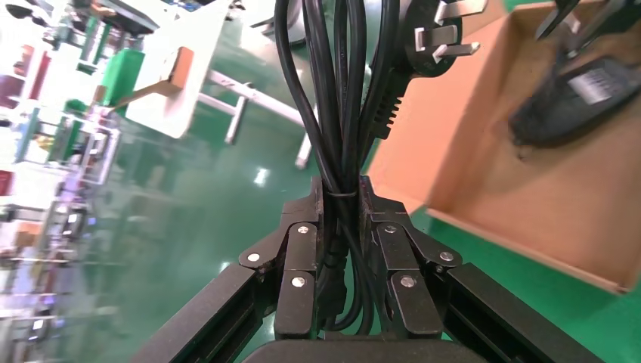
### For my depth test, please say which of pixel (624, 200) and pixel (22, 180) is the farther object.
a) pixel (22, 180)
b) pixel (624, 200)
a

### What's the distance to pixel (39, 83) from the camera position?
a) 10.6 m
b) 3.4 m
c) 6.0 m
b

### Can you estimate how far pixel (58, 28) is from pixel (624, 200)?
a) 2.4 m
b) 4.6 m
b

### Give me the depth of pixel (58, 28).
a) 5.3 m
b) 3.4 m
b

